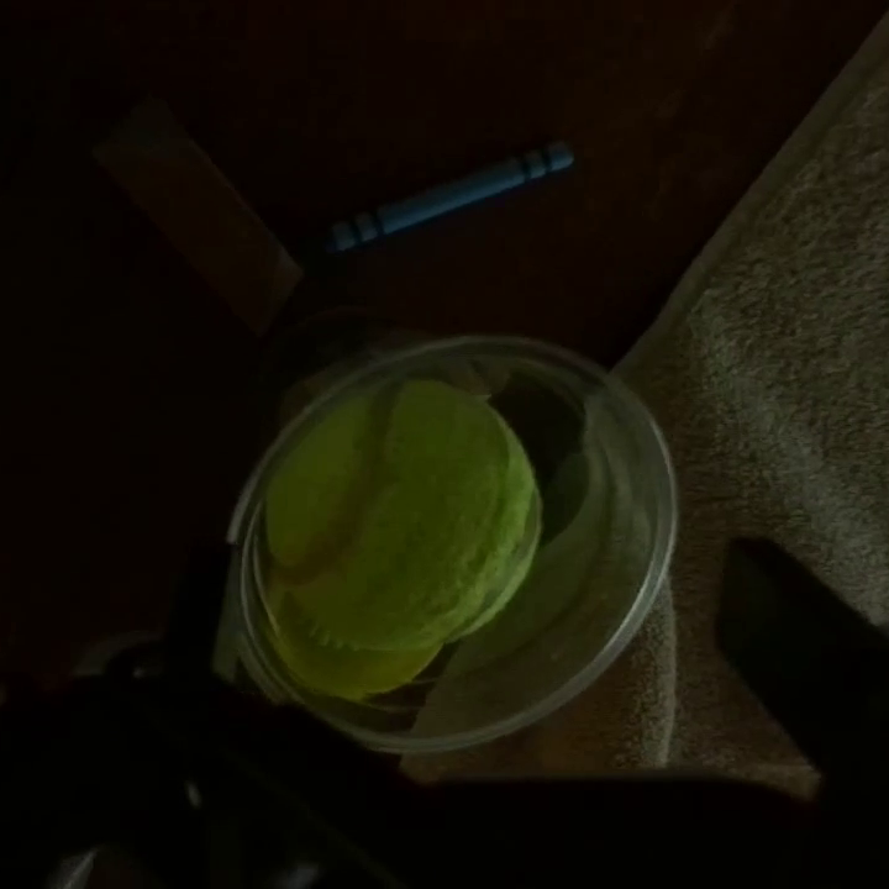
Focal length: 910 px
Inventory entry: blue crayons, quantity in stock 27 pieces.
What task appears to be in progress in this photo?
The gripper appears to be positioned to handle a clear container with yellow-green items inside.

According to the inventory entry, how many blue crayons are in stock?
27 pieces

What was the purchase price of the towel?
The photo cannot show that.

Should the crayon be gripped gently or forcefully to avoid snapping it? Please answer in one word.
Gently

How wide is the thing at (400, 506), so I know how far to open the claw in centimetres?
5.7 cm

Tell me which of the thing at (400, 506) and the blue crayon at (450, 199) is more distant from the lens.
the blue crayon

